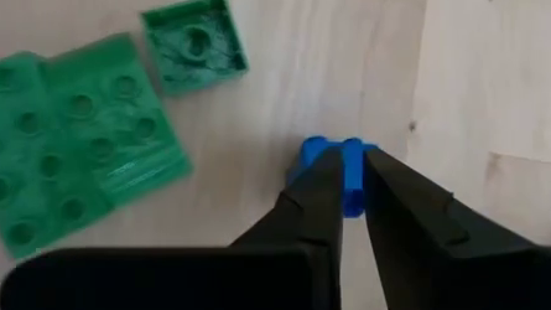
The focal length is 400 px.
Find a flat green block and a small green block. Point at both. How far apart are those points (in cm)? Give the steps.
Flat green block: at (60, 144), depth ≈ 13.5 cm
Small green block: at (196, 46), depth ≈ 15.2 cm
Difference across the image ≈ 5.4 cm
Depth difference = 15.2 - 13.5 = 1.7 cm
Straight-line distance = sqrt(difference across the image^2 + depth difference^2) = sqrt(5.4^2 + 1.7^2) = 5.7 cm
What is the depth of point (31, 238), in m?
0.13
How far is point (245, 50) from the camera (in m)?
0.18
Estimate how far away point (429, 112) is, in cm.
20.0
